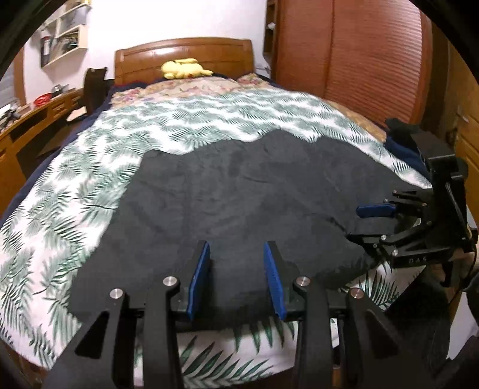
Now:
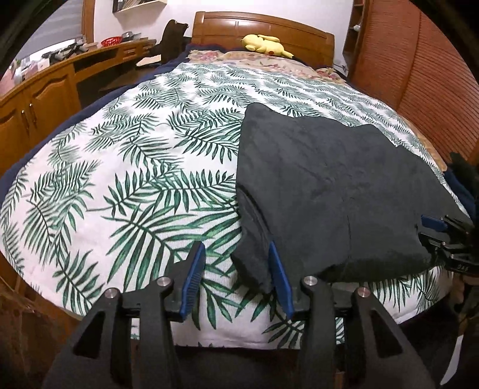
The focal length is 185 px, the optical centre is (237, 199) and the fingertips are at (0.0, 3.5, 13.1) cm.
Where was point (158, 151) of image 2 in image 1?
[68, 231]
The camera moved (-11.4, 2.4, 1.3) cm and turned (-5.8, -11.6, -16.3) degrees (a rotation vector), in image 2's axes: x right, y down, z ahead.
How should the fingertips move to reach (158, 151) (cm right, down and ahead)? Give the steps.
Match in image 1: (68, 231)
Lens distortion: too large to triangulate
Depth ≈ 23.3 cm
Right of the camera ≈ -11.0 cm
Down from the camera ≈ -6.6 cm
From the fingertips = (right, down, depth) − fingertips = (-11.0, -6.6, 23.3) − (0.0, 3.5, 13.1) = (-11.0, -10.1, 10.2) cm
Would the fingertips close on that exact spot? no
